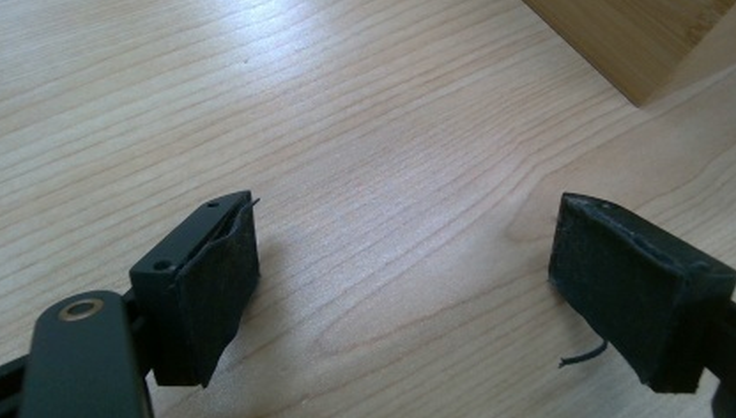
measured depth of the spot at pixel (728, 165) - 12.0 centimetres.
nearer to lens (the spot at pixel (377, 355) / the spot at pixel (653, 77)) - The spot at pixel (377, 355).
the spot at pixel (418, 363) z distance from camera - 9.5 centimetres.
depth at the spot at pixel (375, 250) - 10.8 centimetres.
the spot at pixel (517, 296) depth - 10.2 centimetres.
